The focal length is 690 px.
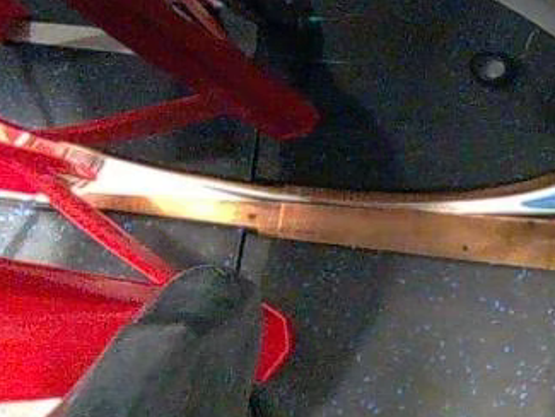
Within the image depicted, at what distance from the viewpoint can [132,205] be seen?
0.771 m

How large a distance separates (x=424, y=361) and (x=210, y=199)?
288 millimetres

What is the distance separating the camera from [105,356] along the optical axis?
0.240 feet

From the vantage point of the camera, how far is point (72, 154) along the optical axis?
719mm

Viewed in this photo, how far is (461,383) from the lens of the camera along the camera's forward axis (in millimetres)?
591

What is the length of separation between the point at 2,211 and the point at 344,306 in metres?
0.384

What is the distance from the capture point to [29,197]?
2.533ft

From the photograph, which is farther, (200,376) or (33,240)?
(33,240)

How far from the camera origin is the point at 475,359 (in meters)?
0.591

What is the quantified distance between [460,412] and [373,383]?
3.26 inches

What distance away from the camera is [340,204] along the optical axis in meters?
0.673

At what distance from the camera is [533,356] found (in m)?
0.575

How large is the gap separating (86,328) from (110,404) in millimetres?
390

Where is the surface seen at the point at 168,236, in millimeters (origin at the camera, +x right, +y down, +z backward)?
(-108, 29, -724)

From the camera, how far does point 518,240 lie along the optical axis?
0.645m

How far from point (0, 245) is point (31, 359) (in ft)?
1.276

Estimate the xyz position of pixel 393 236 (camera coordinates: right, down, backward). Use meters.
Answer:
(0.117, 0.028, -0.674)

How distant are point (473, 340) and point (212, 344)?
0.559m

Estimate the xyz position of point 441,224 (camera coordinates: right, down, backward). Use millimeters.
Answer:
(164, 16, -667)
